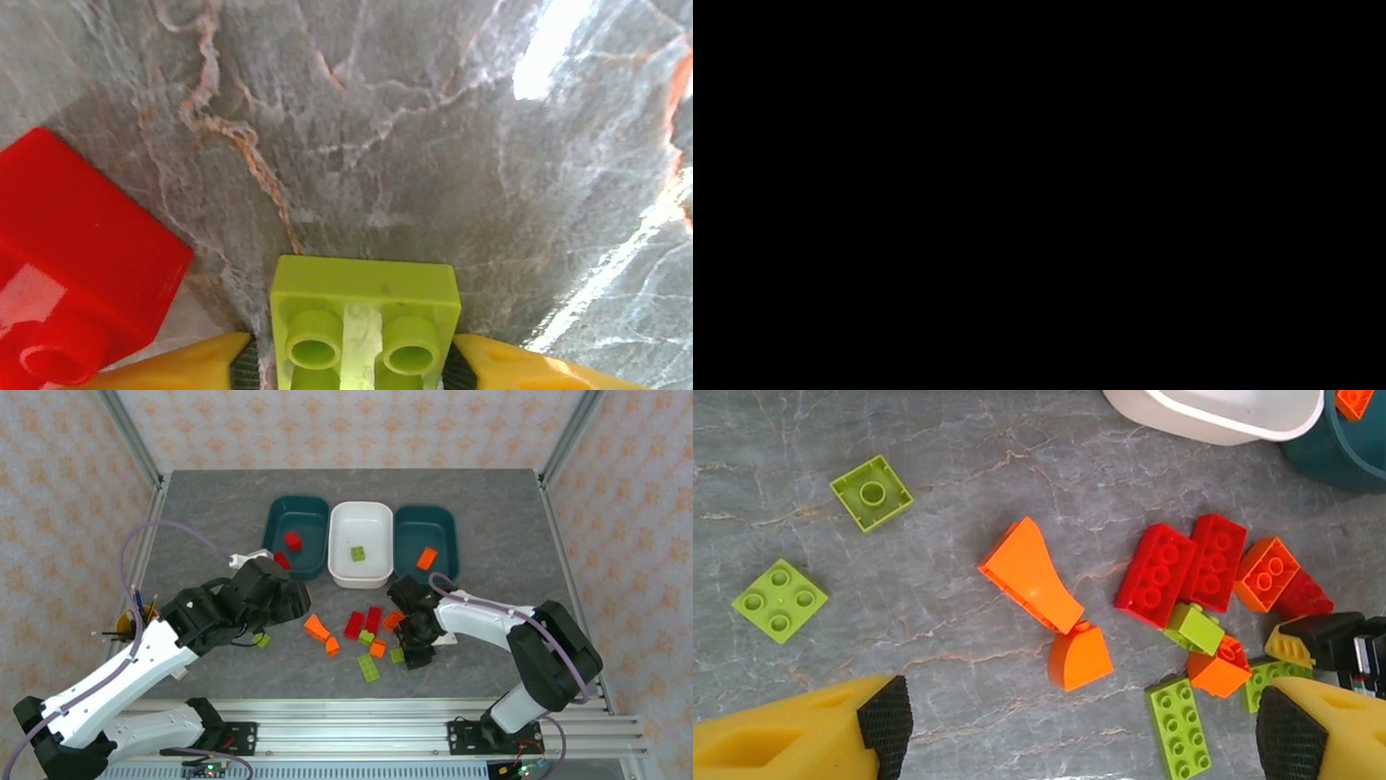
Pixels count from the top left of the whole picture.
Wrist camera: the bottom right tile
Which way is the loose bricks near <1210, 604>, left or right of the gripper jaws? right
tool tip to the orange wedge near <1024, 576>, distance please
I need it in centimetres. 19.4 centimetres
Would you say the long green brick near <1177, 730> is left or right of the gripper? right
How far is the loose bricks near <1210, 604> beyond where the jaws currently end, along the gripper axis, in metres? 0.211 metres
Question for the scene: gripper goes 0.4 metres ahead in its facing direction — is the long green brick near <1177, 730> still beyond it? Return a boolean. false
